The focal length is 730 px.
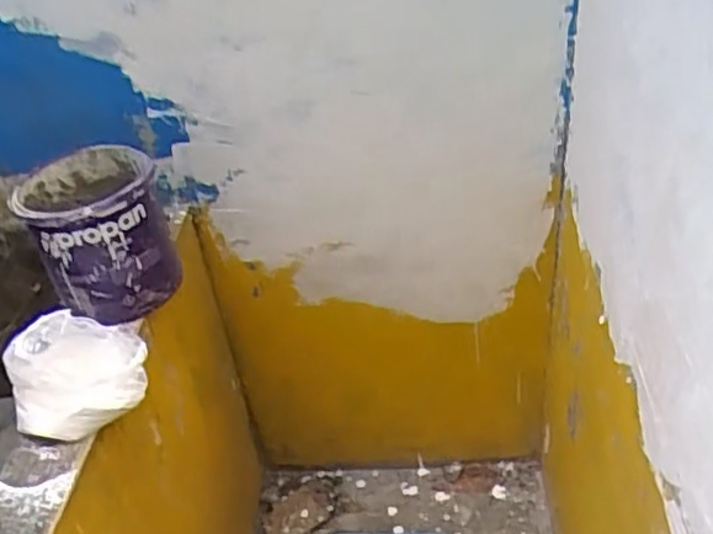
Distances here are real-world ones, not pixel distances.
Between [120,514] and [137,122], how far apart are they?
1.829 ft

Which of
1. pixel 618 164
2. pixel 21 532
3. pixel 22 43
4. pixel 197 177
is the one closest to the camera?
pixel 21 532

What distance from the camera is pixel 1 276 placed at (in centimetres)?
128.8

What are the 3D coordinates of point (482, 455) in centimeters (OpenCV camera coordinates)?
(27.1, 40.7, 157.8)

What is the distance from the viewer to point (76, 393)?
2.713 ft

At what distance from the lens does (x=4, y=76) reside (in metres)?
1.081

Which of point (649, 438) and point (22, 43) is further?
point (22, 43)

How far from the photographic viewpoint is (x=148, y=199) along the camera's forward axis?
93.1 cm

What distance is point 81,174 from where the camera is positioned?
101.4 centimetres

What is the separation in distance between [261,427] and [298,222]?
541 millimetres

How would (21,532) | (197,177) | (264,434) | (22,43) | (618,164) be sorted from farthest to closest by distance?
(264,434) > (197,177) > (22,43) > (618,164) > (21,532)

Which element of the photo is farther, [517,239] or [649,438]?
[517,239]

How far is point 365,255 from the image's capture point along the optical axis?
1.258 m

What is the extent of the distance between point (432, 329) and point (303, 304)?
0.809ft

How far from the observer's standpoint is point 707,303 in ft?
1.988

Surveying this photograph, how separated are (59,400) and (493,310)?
2.543 ft

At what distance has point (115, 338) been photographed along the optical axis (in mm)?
907

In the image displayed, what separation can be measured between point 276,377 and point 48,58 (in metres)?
0.721

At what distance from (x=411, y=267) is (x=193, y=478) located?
50.8 centimetres

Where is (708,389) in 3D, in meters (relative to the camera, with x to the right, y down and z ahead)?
(0.291, 0.101, 0.605)

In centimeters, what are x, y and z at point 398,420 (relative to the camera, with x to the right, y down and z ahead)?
(8.7, 32.0, 152.6)

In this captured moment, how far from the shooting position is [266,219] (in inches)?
46.87
